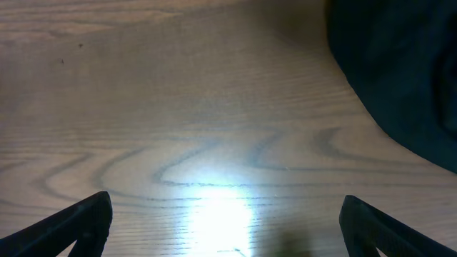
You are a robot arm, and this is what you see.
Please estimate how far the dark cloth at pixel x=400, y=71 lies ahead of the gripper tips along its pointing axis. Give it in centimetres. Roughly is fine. 20 cm
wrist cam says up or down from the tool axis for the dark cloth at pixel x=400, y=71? Up
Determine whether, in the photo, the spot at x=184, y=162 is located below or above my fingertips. Above
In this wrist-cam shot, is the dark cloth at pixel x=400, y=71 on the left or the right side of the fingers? Right
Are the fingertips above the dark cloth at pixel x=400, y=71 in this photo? No
